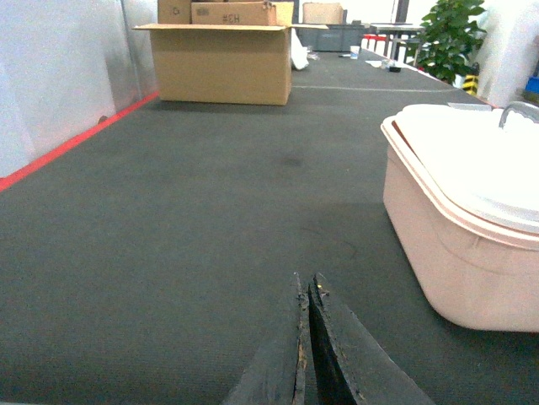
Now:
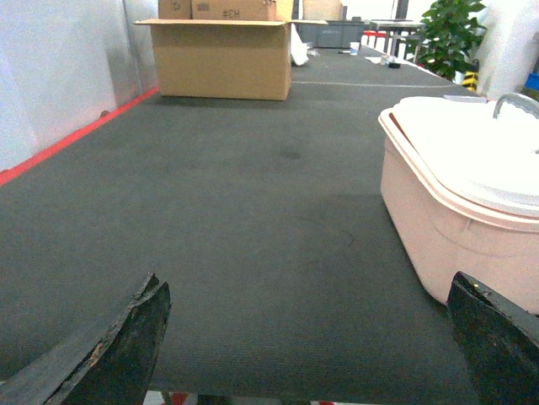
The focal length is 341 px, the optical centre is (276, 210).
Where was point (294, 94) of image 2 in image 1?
[294, 99]
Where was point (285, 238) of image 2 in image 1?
[285, 249]
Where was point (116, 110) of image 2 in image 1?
[115, 115]
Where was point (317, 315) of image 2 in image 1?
hidden
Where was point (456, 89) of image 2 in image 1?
[458, 93]
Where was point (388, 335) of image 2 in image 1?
[393, 353]
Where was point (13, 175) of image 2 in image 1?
[8, 183]
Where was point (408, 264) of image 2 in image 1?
[412, 277]
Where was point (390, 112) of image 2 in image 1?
[393, 120]
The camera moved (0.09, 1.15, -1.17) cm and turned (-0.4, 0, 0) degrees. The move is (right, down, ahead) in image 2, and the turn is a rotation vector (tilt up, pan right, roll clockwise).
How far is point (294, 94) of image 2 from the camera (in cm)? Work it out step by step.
Match in image 1: (294, 99)
Lens distortion: small
Without the rotation = (294, 99) rotated by (0.4, 0, 0) degrees = (294, 96)
Shift in y = 96 − 94 = 2 px, too small to triangulate
Depth ≈ 128.5 cm
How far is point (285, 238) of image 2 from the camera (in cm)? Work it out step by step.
Match in image 1: (285, 249)
Lens distortion: small
Without the rotation = (285, 249) rotated by (0.4, 0, 0) degrees = (285, 247)
Shift in y = 247 − 238 = 9 px, too small to triangulate
Depth ≈ 48.6 cm
